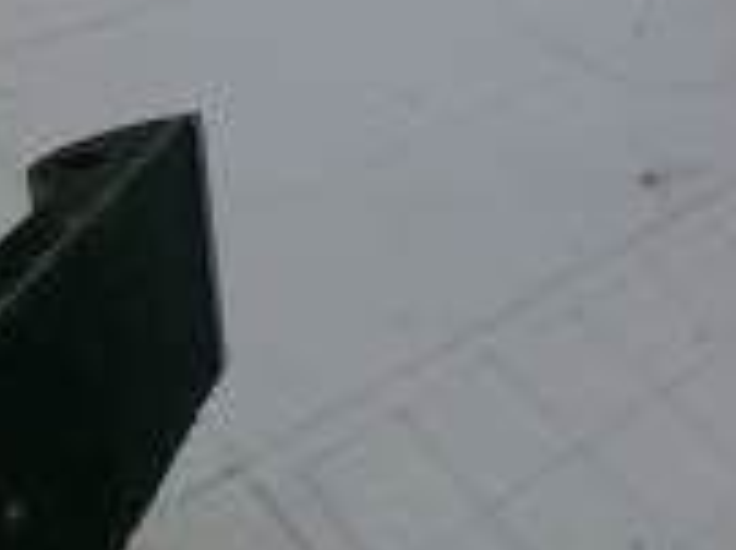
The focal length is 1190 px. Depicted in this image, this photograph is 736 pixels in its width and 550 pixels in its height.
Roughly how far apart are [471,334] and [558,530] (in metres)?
0.042

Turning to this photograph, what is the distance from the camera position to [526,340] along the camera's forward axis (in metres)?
0.216

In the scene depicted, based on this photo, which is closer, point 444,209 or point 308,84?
point 444,209

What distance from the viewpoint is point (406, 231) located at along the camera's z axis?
0.236 meters

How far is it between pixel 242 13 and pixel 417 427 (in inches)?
5.12

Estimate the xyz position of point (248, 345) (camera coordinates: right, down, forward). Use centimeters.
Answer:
(-2.0, 1.2, 21.5)

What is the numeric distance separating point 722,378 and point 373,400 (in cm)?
6.2

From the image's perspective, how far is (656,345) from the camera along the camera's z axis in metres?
0.214

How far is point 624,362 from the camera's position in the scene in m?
0.212

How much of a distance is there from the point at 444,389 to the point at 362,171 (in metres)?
0.059

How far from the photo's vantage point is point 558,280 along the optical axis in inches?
8.90

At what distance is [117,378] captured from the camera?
89 mm

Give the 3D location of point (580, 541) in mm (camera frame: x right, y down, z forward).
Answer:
(33, 41, 187)

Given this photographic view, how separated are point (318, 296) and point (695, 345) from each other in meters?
0.069

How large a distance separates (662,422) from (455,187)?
0.069 metres

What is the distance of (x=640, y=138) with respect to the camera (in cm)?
25.7

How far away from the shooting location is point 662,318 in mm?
219

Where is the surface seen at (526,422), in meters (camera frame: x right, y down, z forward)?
(0.027, 0.025, 0.203)

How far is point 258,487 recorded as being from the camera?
0.195 m
